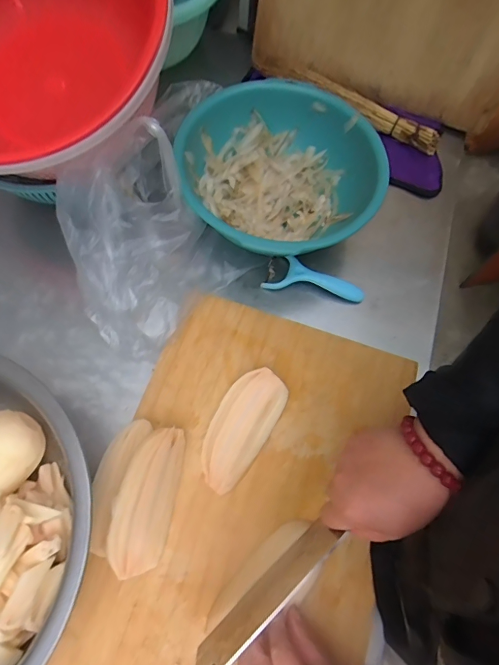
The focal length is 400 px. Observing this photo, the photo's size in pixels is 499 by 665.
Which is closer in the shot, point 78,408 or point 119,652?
point 119,652

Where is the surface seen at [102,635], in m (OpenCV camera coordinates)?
(-0.150, 0.311, 0.414)

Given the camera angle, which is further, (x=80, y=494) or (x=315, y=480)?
(x=315, y=480)

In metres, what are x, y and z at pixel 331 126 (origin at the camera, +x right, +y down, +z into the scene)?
(0.122, -0.306, 0.601)

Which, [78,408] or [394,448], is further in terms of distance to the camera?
[78,408]

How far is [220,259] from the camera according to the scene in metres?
0.555

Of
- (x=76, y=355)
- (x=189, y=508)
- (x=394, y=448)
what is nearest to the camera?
(x=394, y=448)

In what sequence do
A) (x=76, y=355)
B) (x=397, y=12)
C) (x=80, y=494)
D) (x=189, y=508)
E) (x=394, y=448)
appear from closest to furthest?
1. (x=394, y=448)
2. (x=80, y=494)
3. (x=189, y=508)
4. (x=76, y=355)
5. (x=397, y=12)

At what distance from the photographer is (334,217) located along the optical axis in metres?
0.609

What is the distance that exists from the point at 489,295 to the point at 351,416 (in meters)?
1.244

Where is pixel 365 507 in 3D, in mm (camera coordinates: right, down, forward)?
(90, 136, 315)

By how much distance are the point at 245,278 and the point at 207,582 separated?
379 mm

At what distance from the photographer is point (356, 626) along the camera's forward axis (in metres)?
0.419

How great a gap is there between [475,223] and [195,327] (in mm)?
1433

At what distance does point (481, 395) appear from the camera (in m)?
0.291

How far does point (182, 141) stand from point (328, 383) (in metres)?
0.370

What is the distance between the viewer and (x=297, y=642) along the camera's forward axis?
14.88 inches

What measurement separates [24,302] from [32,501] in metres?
0.268

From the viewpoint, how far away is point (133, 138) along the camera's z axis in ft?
1.596

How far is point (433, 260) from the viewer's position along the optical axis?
0.620m

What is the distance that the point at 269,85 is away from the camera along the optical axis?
589 mm

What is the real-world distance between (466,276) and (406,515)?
143.6cm

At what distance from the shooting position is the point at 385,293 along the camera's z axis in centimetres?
59.4
